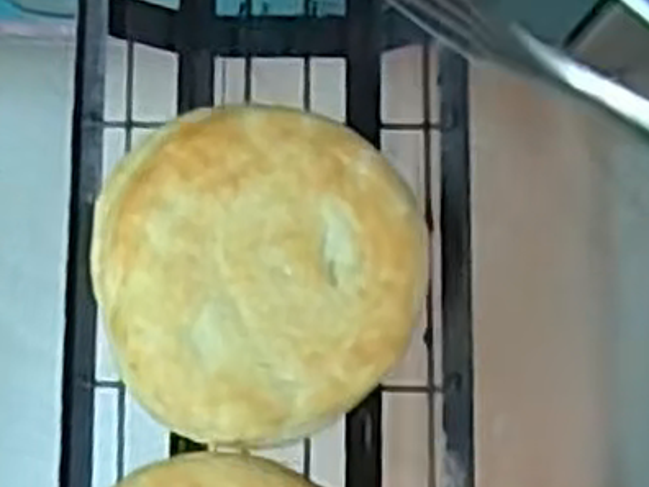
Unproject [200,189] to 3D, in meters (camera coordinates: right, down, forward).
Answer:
(-0.043, -0.019, 0.424)

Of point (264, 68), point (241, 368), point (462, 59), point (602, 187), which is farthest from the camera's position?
point (602, 187)

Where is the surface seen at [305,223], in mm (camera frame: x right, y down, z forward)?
(-7, -7, 424)

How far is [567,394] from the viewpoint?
1.192m

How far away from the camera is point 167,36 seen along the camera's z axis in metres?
0.547

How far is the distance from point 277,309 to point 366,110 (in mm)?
161

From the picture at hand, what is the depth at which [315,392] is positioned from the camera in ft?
1.394

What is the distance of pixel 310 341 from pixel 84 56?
16.9 cm

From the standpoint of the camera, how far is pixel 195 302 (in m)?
0.422

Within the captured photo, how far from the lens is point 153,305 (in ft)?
1.384

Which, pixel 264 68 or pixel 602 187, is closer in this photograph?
pixel 264 68

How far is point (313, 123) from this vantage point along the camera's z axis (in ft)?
1.422

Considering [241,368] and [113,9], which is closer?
[241,368]

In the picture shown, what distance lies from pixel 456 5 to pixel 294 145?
110 millimetres

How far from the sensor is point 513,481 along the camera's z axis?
47.89 inches

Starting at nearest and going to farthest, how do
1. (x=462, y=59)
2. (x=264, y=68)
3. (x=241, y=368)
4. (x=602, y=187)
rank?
(x=241, y=368) < (x=462, y=59) < (x=264, y=68) < (x=602, y=187)

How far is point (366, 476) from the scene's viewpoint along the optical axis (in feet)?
1.766

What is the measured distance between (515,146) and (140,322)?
0.824m

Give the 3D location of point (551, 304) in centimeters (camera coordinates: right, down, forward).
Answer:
(22.3, 5.9, 119.8)

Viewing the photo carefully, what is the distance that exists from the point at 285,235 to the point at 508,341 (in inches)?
32.61

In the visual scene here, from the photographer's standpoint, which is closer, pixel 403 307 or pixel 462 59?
pixel 403 307

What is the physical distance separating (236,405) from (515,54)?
0.594 feet

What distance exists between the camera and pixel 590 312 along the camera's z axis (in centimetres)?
117.8
